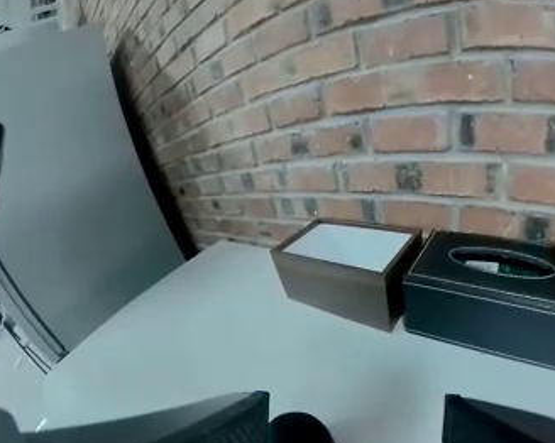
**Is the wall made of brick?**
Yes, it's brick.

**Tell which is farther away: the black leather-look tissue box at column 501, row 291 or the brown rectangular box at column 346, row 267.**
the brown rectangular box

**How far is the black leather-look tissue box at column 501, row 291 from the point at column 369, row 413?**
0.186 m

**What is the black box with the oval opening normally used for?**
It is normally used for holding and dispensing tissues.

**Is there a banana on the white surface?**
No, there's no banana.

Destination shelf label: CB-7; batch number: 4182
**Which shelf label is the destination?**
CB-7

